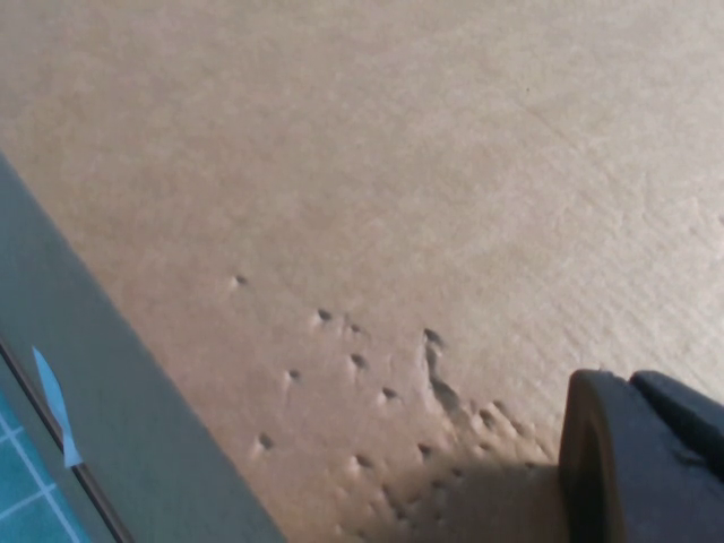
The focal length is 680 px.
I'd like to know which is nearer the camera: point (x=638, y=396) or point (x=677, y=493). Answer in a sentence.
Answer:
Looking at point (x=638, y=396) and point (x=677, y=493), what sits nearer the lens is point (x=677, y=493).
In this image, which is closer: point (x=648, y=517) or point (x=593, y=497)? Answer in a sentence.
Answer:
The nearer to the camera, of point (x=648, y=517) and point (x=593, y=497), is point (x=648, y=517).
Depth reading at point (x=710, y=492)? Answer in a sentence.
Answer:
The camera's distance to point (x=710, y=492) comes out to 0.080 m.
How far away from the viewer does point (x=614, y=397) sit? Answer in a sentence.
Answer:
Along the camera's viewing axis, point (x=614, y=397) is 0.104 m out.
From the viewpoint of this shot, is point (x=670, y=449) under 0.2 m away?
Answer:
yes
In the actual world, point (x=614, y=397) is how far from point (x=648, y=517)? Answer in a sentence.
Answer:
The estimated distance from point (x=648, y=517) to point (x=614, y=397) is 0.031 m.
